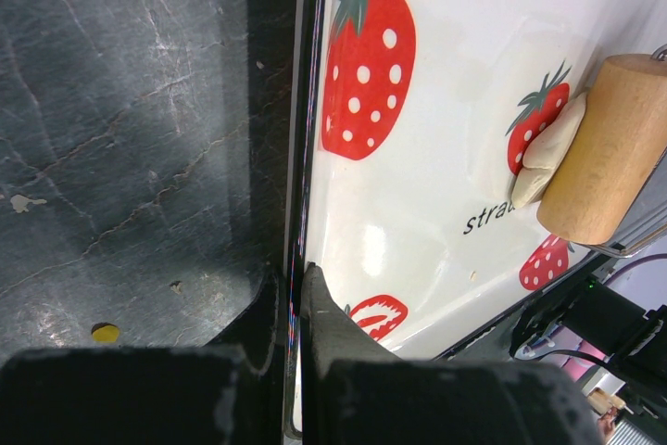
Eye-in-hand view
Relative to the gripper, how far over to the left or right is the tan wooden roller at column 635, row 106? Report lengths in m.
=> Maybe 0.162 m to the right.
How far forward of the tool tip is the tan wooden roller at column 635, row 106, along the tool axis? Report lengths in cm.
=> 8.2 cm forward.
